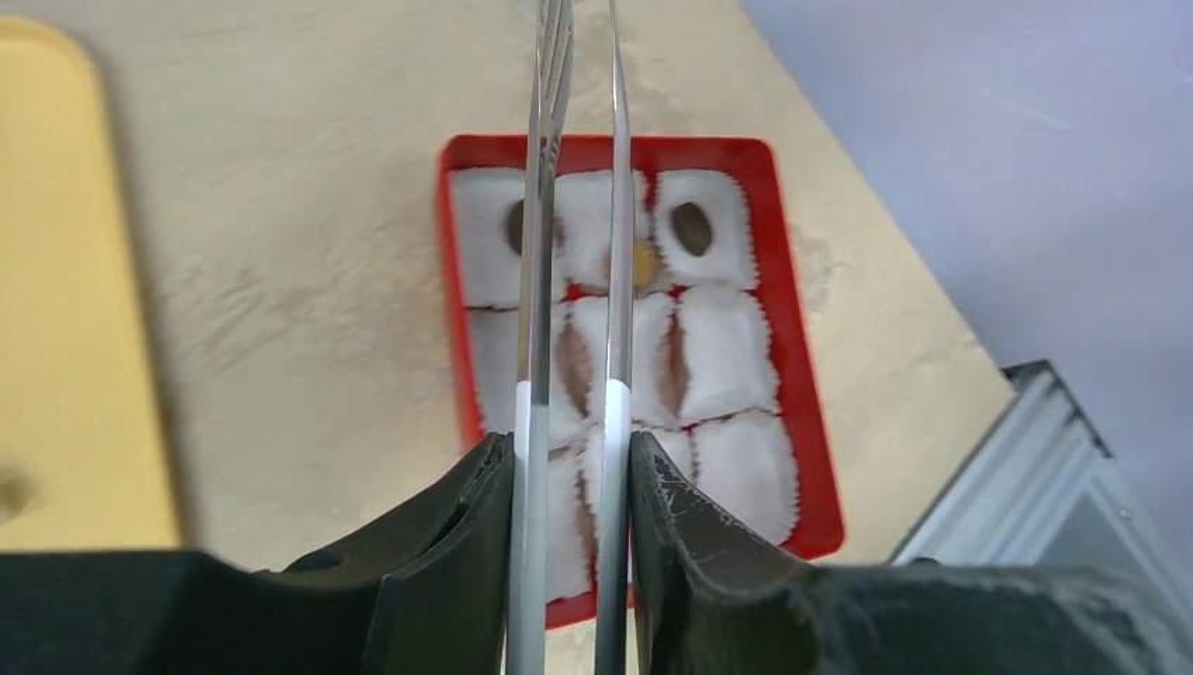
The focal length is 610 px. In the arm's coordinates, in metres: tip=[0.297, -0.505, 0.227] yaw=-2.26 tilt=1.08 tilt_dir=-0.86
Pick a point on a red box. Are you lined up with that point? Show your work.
Red box: pixel (735, 155)
Spot straight below the gripper: (478, 464)
Offset right in the image: about 0.147 m
Offset up in the image: about 0.194 m
Image right, in the arm's axes = (cos(yaw), sin(yaw)) = (cos(-2.26), sin(-2.26)) = (-0.636, -0.772)
Image up, in the arm's axes = (-sin(yaw), cos(yaw)) = (0.772, -0.636)
Move = offset right * image right + offset up * image up = 0.147 * (-0.636, -0.772) + 0.194 * (0.772, -0.636) = (0.056, -0.237) m
Goal = tip + move = (0.297, -0.505) + (0.056, -0.237) = (0.353, -0.742) m
Distance to move = sqrt(0.056^2 + (-0.237)^2) = 0.244 m
Lined up (within 0.02 m)? 0.244 >= 0.02, so no
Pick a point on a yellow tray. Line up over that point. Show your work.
Yellow tray: pixel (85, 467)
Spot straight below the gripper: (478, 464)
Offset right in the image: about -0.184 m
Offset up in the image: about -0.004 m
Image right, in the arm's axes = (cos(yaw), sin(yaw)) = (cos(-2.26), sin(-2.26)) = (-0.636, -0.772)
Image up, in the arm's axes = (-sin(yaw), cos(yaw)) = (0.772, -0.636)
Move = offset right * image right + offset up * image up = -0.184 * (-0.636, -0.772) + (-0.004) * (0.772, -0.636) = (0.114, 0.145) m
Goal = tip + move = (0.297, -0.505) + (0.114, 0.145) = (0.411, -0.360) m
Distance to move = sqrt(0.114^2 + 0.145^2) = 0.184 m
Lined up to begin with (within 0.02 m)? 0.184 >= 0.02, so no
